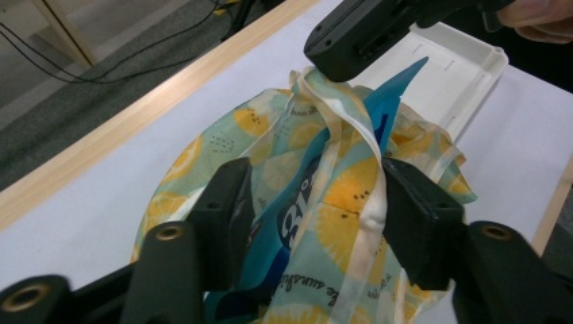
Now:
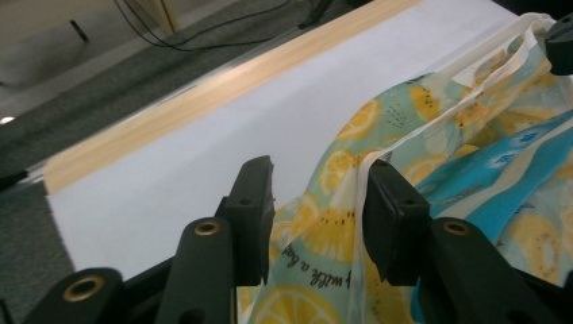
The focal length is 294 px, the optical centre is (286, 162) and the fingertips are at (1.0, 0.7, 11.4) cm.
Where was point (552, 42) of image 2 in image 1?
[312, 54]
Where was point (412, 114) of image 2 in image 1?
[241, 135]
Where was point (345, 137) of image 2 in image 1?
[167, 179]
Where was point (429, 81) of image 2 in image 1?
[255, 100]
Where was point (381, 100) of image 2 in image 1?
[207, 133]
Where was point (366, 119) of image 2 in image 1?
[187, 156]
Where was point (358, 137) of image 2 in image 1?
[181, 175]
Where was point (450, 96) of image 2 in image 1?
[276, 108]
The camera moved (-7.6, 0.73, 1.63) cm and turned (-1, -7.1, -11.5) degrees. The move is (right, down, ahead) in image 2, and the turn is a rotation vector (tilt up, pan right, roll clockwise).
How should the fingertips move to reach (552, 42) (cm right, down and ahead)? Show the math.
In image 1: (312, 54)
Lens distortion: small
Without the rotation = (312, 54) rotated by (1, 7.1, 11.5) degrees = (372, 57)
Disparity in x = 372 − 552 = -180 px
Pixels from centre = 372 − 286 = 86 px
Depth = (focal length × move right − pixels from centre × move ahead) / disparity = (294 × (-7.6) − 86 × 1.63) / (-180) = (-2234.4 − 140.18) / (-180) = -2374.58 / (-180) = 13.2 cm
Right of the camera = (x − centre x) × depth / focal length = (552 − 286) × 13.2 / 294 = 11.9 cm
Down from the camera = (y − centre y) × depth / focal length = (42 − 162) × 13.2 / 294 = -5.4 cm
From the fingertips = (right, down, depth) − fingertips = (11.9, -5.4, 13.2) − (1.0, 0.7, 11.4) = (10.9, -6.1, 1.8) cm
Between the fingers? no
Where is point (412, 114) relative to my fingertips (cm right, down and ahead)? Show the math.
In image 1: (241, 135)
Lens distortion: small
Without the rotation = (241, 135) rotated by (1, 7.1, 11.5) degrees = (284, 125)
Disparity in x = 284 − 412 = -128 px
Pixels from centre = 284 − 286 = -2 px
Depth = (focal length × move right − pixels from centre × move ahead) / disparity = (294 × (-7.6) − (-2) × 1.63) / (-128) = (-2234.4 − (-3.26)) / (-128) = -2231.14 / (-128) = 17.4 cm
Right of the camera = (x − centre x) × depth / focal length = (412 − 286) × 17.4 / 294 = 7.5 cm
Down from the camera = (y − centre y) × depth / focal length = (114 − 162) × 17.4 / 294 = -2.8 cm
From the fingertips = (right, down, depth) − fingertips = (7.5, -2.8, 17.4) − (1.0, 0.7, 11.4) = (6.5, -3.5, 6.0) cm
Between the fingers? no
